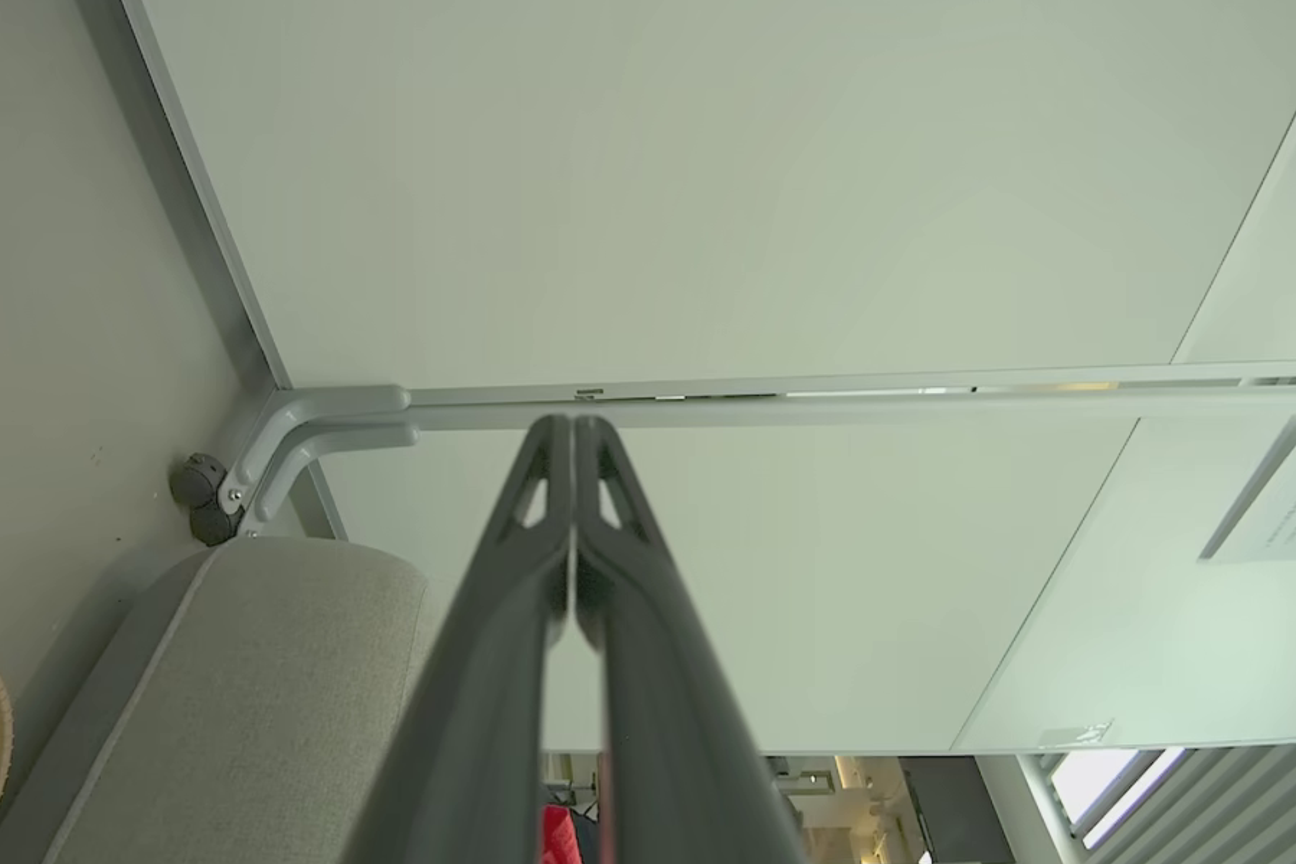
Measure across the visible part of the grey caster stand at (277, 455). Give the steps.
True span ~ 29.4 cm
Edge pixels: (186, 506), (400, 388)
Apparent span = sqrt((400 - 186)**2 + (506 - 388)**2) = 244 px
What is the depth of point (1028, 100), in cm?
68.3
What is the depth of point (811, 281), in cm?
82.4
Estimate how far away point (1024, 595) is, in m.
1.163
